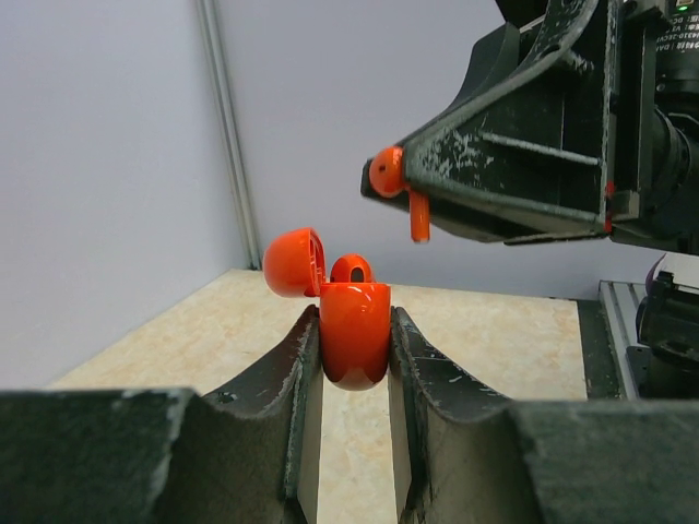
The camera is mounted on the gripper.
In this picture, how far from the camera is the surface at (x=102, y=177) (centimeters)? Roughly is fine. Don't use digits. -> sixty-six centimetres
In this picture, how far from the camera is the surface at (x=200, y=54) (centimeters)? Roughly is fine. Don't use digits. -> eighty-three centimetres
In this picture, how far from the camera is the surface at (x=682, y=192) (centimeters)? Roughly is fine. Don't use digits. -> twenty-one centimetres
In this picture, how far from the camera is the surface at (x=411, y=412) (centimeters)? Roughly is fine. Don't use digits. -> eight centimetres
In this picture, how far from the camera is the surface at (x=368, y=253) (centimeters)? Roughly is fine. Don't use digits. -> ninety centimetres
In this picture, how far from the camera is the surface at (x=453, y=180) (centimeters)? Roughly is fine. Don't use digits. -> fourteen centimetres
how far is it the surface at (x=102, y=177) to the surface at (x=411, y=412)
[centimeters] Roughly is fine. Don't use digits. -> seventy-three centimetres
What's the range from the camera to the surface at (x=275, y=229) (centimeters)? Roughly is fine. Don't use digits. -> ninety-seven centimetres
